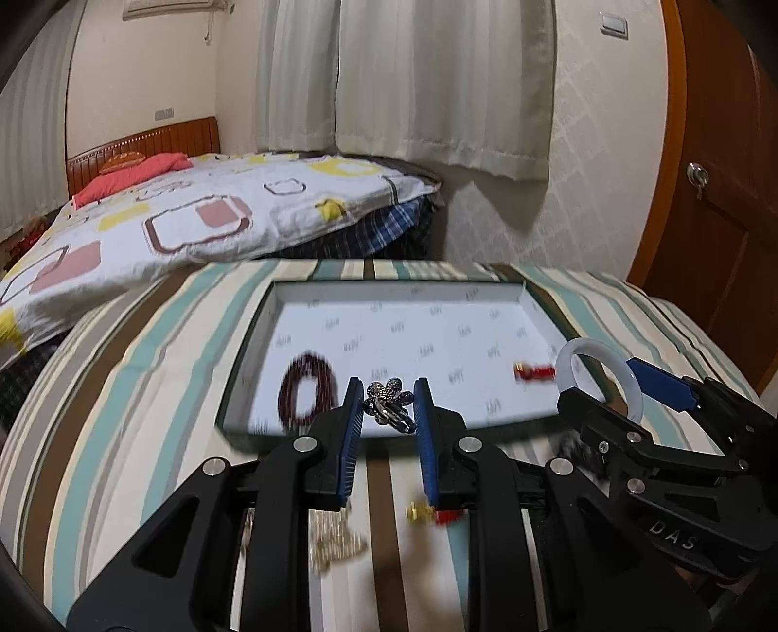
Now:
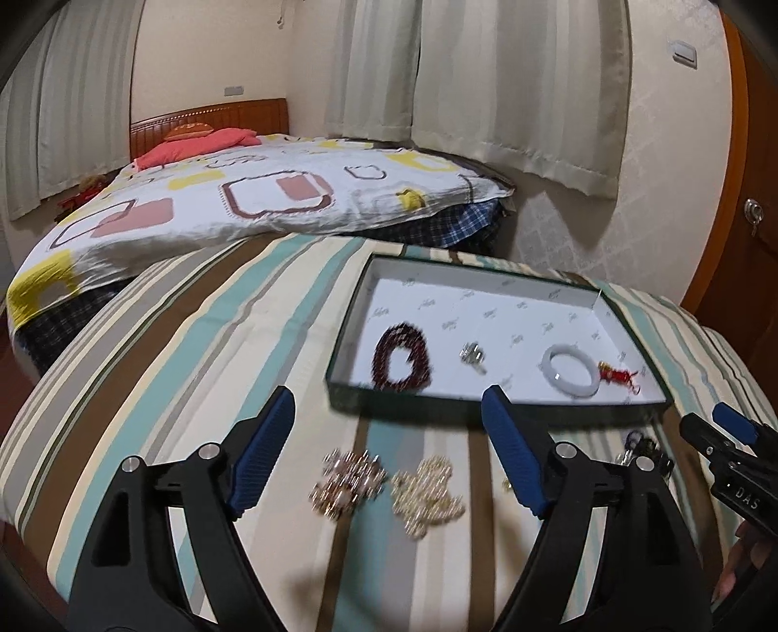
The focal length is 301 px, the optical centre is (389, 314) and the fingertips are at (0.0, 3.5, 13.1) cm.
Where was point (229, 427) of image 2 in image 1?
[148, 483]
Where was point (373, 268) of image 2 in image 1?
[276, 294]
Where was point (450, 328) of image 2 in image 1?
[353, 349]
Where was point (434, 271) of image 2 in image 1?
[338, 289]
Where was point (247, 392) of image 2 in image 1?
[162, 443]
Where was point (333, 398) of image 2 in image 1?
[233, 444]
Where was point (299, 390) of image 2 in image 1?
[204, 437]
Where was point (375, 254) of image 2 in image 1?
[275, 282]
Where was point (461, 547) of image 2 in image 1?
[365, 582]
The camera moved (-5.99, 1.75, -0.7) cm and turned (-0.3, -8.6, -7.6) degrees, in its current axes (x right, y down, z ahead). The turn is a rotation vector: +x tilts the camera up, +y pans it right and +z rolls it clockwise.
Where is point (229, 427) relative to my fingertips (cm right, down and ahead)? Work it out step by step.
In image 1: (148, 483)
Lens distortion: too large to triangulate
Depth ≈ 19.1 cm
Right of the camera ≈ -12.0 cm
Down from the camera ≈ 8.5 cm
Offset = (right, down, depth) - fingertips = (-12.0, 8.5, 19.1) - (0.0, 3.5, 13.1) = (-12.0, 5.0, 6.0) cm
Would closing now pinch that exact spot? no
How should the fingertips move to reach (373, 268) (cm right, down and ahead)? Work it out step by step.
In image 1: (276, 294)
Lens distortion: too large to triangulate
Depth ≈ 37.4 cm
Right of the camera = (x - centre x) * depth / focal length = (373 - 389) * 37.4 / 301 = -2.0 cm
Down from the camera = (y - centre y) * depth / focal length = (268 - 314) * 37.4 / 301 = -5.7 cm
Offset = (right, down, depth) - fingertips = (-2.0, -5.7, 37.4) - (0.0, 3.5, 13.1) = (-2.0, -9.2, 24.3) cm
Would closing now pinch that exact spot? no
